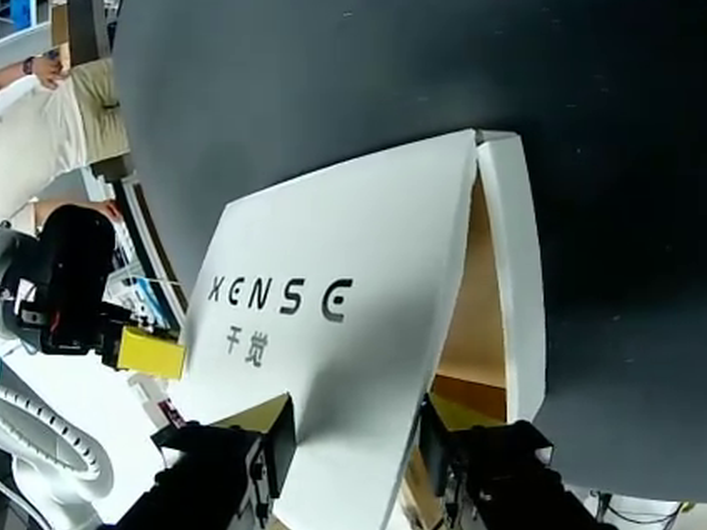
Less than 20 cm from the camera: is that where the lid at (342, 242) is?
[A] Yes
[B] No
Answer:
[A] Yes
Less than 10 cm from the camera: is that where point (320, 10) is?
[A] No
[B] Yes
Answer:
[A] No
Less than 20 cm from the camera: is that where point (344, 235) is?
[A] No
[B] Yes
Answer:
[B] Yes
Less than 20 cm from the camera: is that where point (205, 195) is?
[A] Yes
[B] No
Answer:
[B] No
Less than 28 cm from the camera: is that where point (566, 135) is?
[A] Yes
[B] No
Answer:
[A] Yes
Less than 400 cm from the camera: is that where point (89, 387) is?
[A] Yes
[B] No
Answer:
[A] Yes
